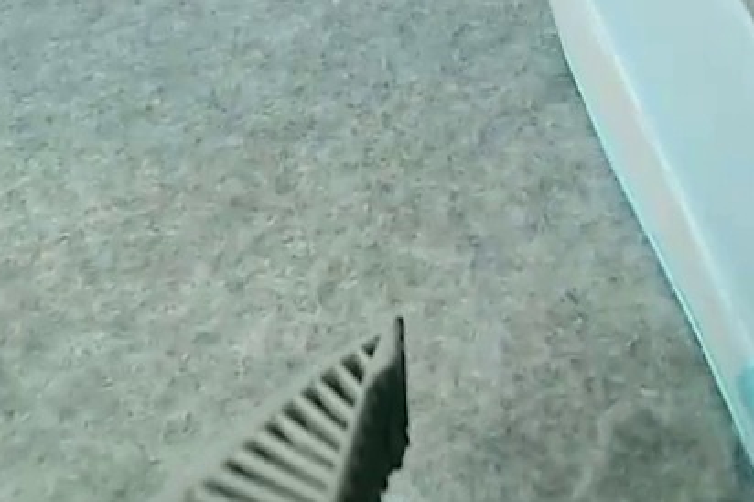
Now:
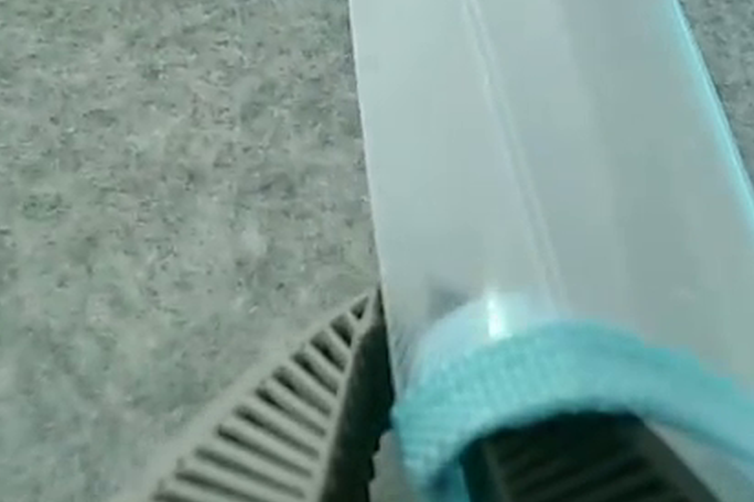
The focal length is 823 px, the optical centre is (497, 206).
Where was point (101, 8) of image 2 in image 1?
[186, 244]
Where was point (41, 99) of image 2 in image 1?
[157, 339]
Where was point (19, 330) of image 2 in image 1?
out of view
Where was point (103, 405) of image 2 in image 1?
out of view
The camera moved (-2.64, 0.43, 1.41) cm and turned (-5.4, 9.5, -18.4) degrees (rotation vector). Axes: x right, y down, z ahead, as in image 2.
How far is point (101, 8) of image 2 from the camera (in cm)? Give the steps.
Match in image 1: (186, 244)
Lens distortion: small
Without the rotation = (186, 244) rotated by (5.4, -9.5, 18.4) degrees = (35, 35)
Disparity in x = 35 − 101 = -66 px
Pixels from centre = 35 − 497 = -462 px
Depth = (focal length × move right − pixels from centre × move ahead) / disparity = (823 × (-2.64) − (-462) × 1.41) / (-66) = (-2172.72 − (-651.42)) / (-66) = -1521.3 / (-66) = 23.1 cm
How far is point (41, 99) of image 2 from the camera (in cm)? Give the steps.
Match in image 1: (157, 339)
Lens distortion: small
Without the rotation = (157, 339) rotated by (5.4, -9.5, 18.4) degrees = (-27, 124)
Disparity in x = -27 − 41 = -68 px
Pixels from centre = -27 − 497 = -524 px
Depth = (focal length × move right − pixels from centre × move ahead) / disparity = (823 × (-2.64) − (-524) × 1.41) / (-68) = (-2172.72 − (-738.84)) / (-68) = -1433.88 / (-68) = 21.1 cm
